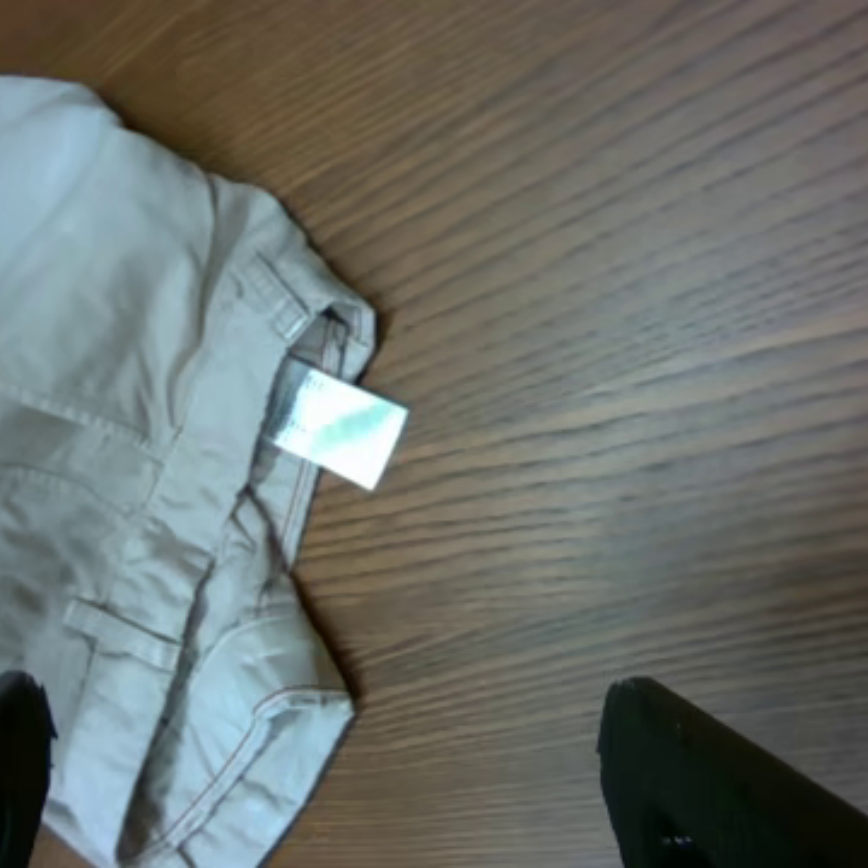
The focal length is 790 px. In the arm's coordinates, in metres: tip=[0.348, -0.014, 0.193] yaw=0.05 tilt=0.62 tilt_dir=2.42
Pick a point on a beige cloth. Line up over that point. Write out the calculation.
Beige cloth: pixel (1, 305)
Spot straight below the gripper: (591, 524)
Gap right in the picture ≈ -0.304 m
Gap up in the picture ≈ 0.098 m
Picture right, in the arm's axes = (cos(yaw), sin(yaw)) = (cos(0.05), sin(0.05)) = (0.999, 0.050)
Picture up, in the arm's axes = (-sin(yaw), cos(yaw)) = (-0.050, 0.999)
Move = gap right × picture right + gap up × picture up = -0.304 × (0.999, 0.050) + 0.098 × (-0.050, 0.999) = (-0.309, 0.083) m
New position = tip + move = (0.348, -0.014) + (-0.309, 0.083) = (0.039, 0.069) m
Length of the move = √((-0.309)² + 0.083²) = 0.320 m
Already lined up (within 0.02 m)? 0.320 ≥ 0.02, so no
